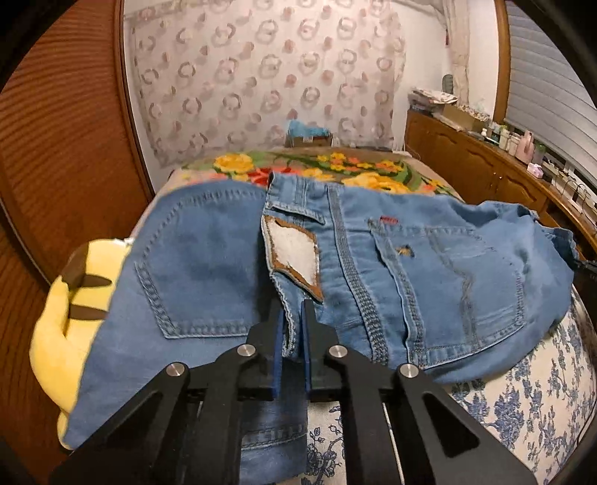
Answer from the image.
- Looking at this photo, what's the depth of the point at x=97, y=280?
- Estimated at 28.7 centimeters.
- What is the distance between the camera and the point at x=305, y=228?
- Estimated at 23.4 centimeters.
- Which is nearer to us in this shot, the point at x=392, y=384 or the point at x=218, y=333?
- Closer: the point at x=392, y=384
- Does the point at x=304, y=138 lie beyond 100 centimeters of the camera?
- Yes.
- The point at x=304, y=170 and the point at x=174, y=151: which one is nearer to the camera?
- That's the point at x=304, y=170.
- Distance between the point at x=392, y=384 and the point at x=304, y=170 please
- Around 102.9 centimeters, point to point.
